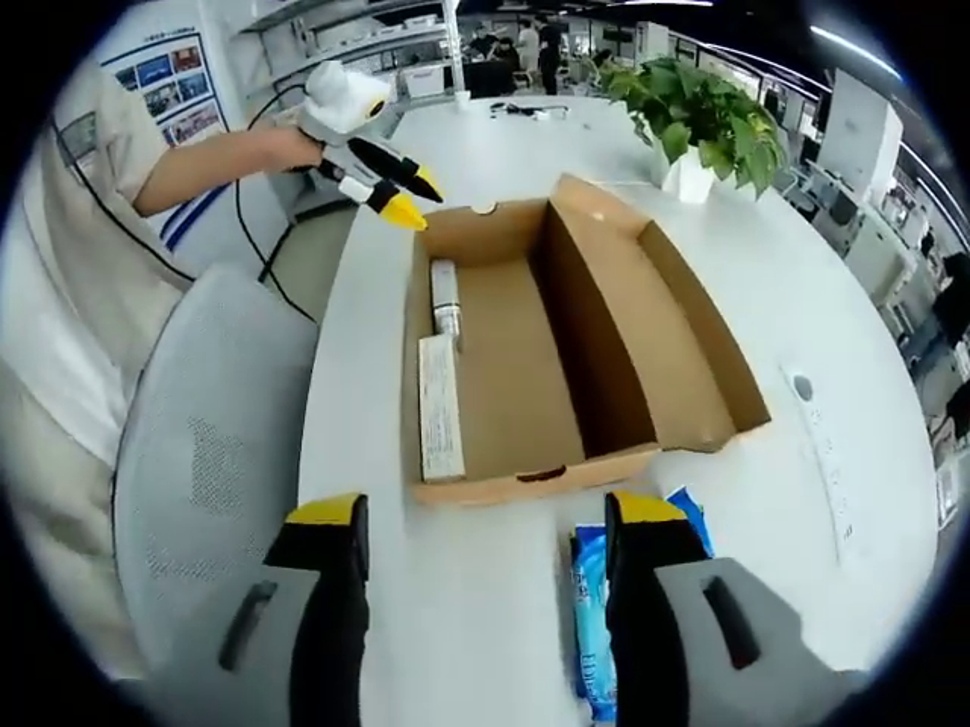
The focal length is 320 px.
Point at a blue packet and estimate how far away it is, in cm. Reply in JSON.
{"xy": [594, 618], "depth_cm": 15.4}
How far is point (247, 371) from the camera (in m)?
0.268
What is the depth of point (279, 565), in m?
0.057
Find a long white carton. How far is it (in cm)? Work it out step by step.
Position in the image: (440, 406)
Endpoints: (420, 408), (458, 405)
Apparent size = √((458 − 420)² + (408 − 405)²) = 38 px
True size ≈ 2.7 cm
Depth = focal length × true size ÷ apparent size = 320 × 2.7 ÷ 38 = 22.7 cm
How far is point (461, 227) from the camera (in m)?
0.347
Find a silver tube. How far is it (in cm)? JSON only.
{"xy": [444, 293], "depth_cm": 33.5}
